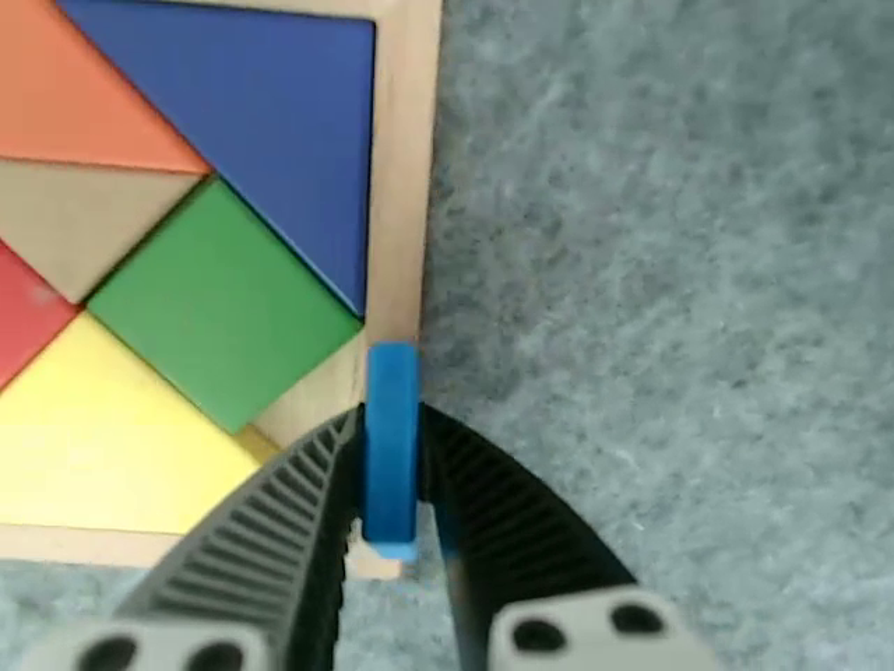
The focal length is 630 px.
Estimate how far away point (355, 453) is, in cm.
11.5
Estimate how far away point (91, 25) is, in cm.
9.2
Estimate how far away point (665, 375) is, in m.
0.126
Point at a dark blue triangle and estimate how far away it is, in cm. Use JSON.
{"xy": [266, 126], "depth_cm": 9.9}
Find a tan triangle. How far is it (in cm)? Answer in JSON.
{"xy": [69, 224], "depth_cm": 10.5}
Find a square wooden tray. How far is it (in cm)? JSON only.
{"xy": [402, 208], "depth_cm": 10.6}
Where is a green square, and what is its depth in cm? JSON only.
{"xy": [224, 316], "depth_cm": 11.3}
